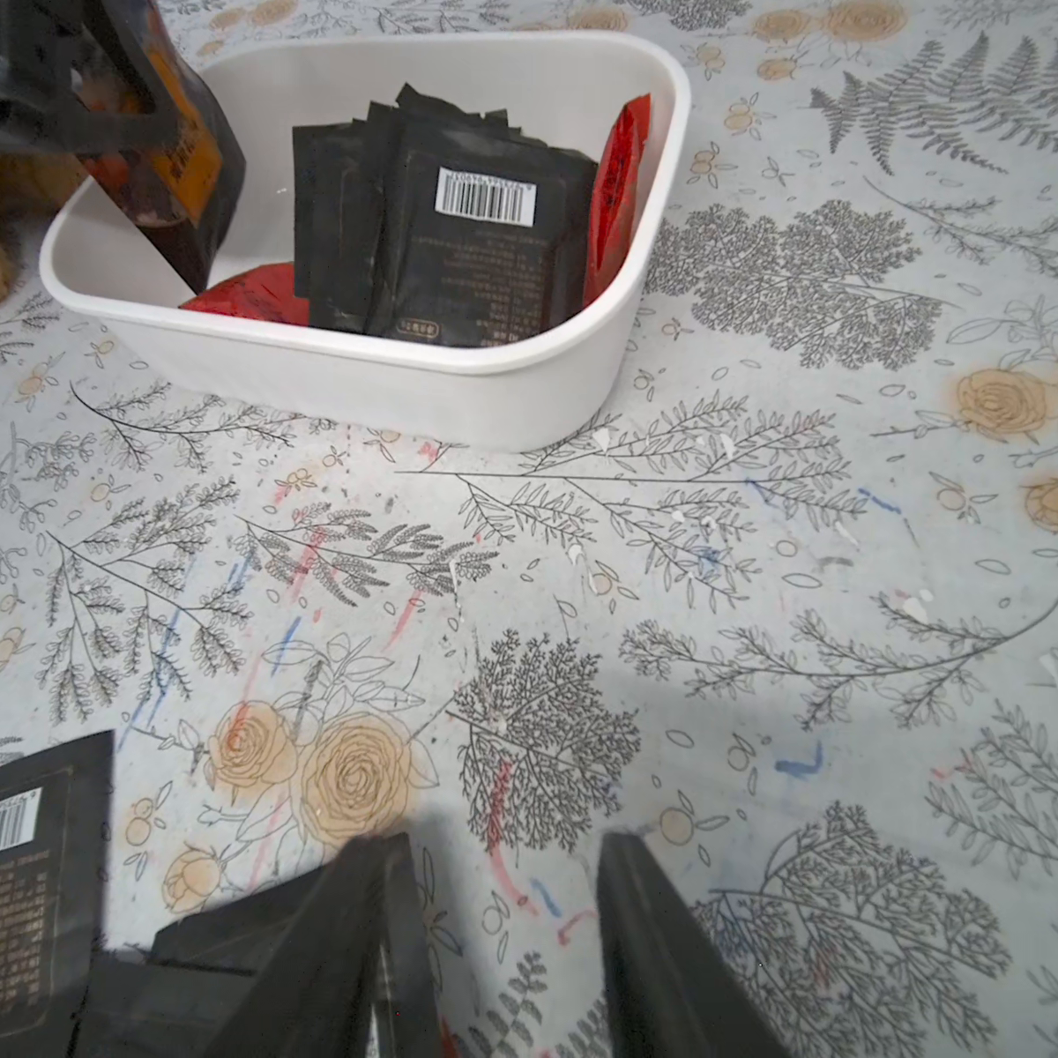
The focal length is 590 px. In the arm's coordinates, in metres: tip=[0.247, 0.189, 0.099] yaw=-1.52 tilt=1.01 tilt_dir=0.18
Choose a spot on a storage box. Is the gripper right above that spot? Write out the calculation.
Storage box: at (351, 381)
Where the gripper would land: (551, 883)
Gap right in the image ≈ -0.059 m
Gap up in the image ≈ 0.141 m
Image right, in the arm's axes = (cos(yaw), sin(yaw)) = (cos(-1.52), sin(-1.52)) = (0.051, -0.999)
Image up, in the arm's axes = (-sin(yaw), cos(yaw)) = (0.999, 0.051)
Move = gap right × image right + gap up × image up = -0.059 × (0.051, -0.999) + 0.141 × (0.999, 0.051) = (0.138, 0.066) m
Goal = tip + move = (0.247, 0.189) + (0.138, 0.066) = (0.385, 0.255) m
Length of the move = √(0.138² + 0.066²) = 0.153 m
Lined up (within 0.02 m)? 0.153 ≥ 0.02, so no
